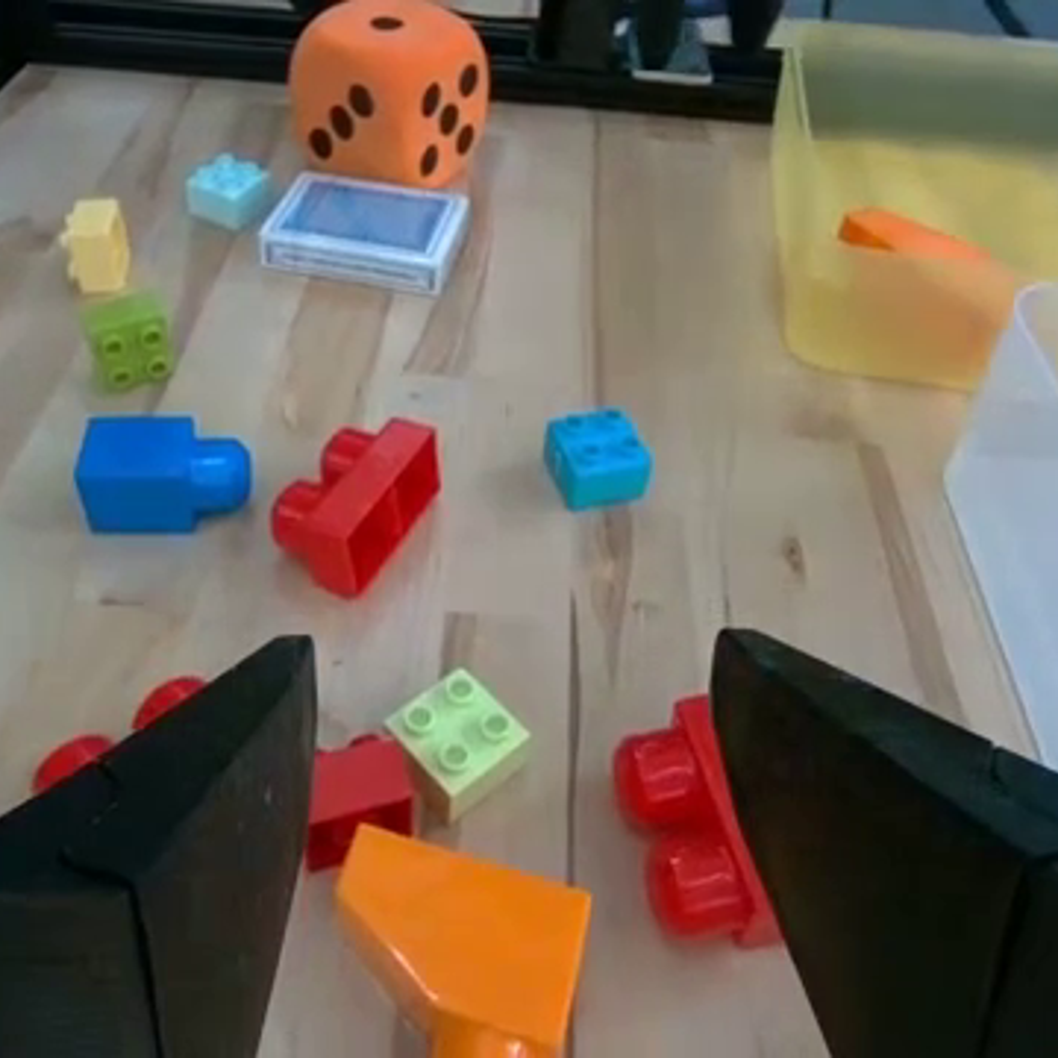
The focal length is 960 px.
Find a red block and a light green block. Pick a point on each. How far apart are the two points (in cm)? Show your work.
Red block: pixel (348, 512), depth ~ 32.4 cm
Light green block: pixel (459, 733), depth ~ 28.2 cm
Offset across the image ~ 7.5 cm
Depth offset = 32.4 - 28.2 = 4.2 cm
Distance = sqrt(offset across the image**2 + depth offset**2) = sqrt(7.5**2 + 4.2**2) = 8.6 cm
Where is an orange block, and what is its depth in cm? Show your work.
Location: (465, 930)
Opposite edges: (345, 924), (573, 993)
Apparent size = sqrt((573 - 345)**2 + (993 - 924)**2) = 238 px
True size ~ 5.8 cm
Distance from the camera = focal length * true size / apparent size = 960 * 5.8 / 238 = 23.4 cm
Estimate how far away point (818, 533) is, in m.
0.37
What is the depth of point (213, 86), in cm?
61.6
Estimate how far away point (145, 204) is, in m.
0.51
